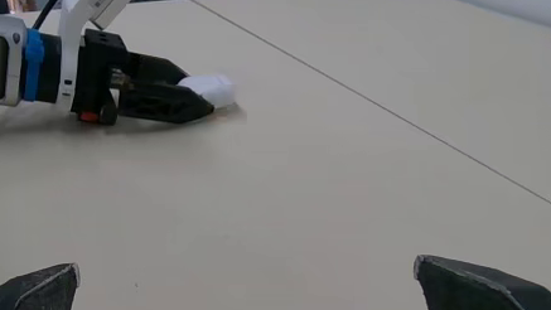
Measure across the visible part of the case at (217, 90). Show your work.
True size ≈ 4.0 cm
Edge pixels: (195, 75), (235, 102)
Size in pixels = √((235 - 195)² + (102 - 75)²) = 48 px
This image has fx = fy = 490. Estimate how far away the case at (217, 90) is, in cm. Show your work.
Depth = focal length · true size / size in pixels = 490 · 4.0 / 48 = 40.8 cm
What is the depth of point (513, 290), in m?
0.074
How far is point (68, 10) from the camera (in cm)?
33.9
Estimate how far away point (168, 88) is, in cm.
37.2
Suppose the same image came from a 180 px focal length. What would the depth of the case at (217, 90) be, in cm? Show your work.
Depth = focal length · true size / size in pixels = 180 · 4.0 / 48 = 15.0 cm
